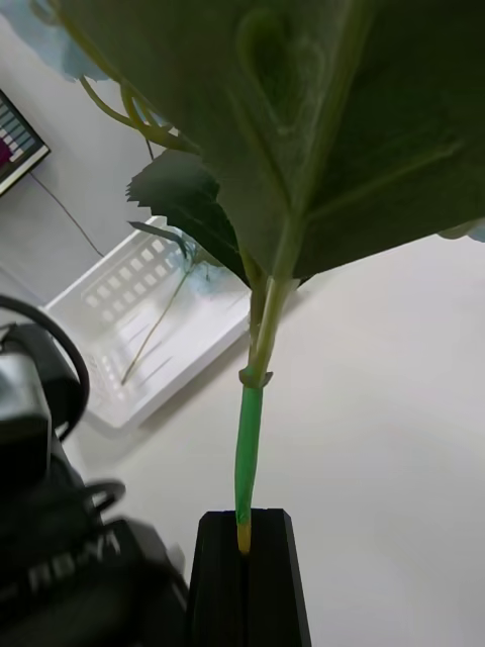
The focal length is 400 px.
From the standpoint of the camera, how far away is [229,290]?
0.640m

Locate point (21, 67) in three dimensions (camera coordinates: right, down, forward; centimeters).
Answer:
(-89.2, -106.6, 162.4)

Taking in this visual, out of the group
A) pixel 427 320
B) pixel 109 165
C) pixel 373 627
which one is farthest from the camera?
pixel 109 165

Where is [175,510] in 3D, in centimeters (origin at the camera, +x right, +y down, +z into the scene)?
(-7.1, 21.3, 45.4)

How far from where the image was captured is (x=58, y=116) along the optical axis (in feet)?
5.775

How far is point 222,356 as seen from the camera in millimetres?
566

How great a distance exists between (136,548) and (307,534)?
0.940 feet

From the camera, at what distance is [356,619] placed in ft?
1.052

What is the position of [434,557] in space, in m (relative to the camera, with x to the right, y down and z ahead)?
(0.162, 0.190, 0.321)

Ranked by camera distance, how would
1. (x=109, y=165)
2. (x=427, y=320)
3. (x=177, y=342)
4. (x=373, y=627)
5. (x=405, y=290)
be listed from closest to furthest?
(x=373, y=627), (x=427, y=320), (x=405, y=290), (x=177, y=342), (x=109, y=165)

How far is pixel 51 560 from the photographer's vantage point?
0.420 ft

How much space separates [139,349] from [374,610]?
1.551 feet

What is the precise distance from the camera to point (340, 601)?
0.332 m

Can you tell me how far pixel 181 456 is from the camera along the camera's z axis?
1.623ft

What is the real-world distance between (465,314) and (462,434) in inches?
5.50

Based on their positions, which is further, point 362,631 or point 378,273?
point 378,273

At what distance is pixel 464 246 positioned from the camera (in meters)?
0.492

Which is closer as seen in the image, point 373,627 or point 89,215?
point 373,627

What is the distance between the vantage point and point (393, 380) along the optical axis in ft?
1.408

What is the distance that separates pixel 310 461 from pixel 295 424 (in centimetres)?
4.7

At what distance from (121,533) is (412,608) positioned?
0.941 feet

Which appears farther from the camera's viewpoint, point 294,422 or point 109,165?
point 109,165

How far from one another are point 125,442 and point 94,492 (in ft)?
1.384
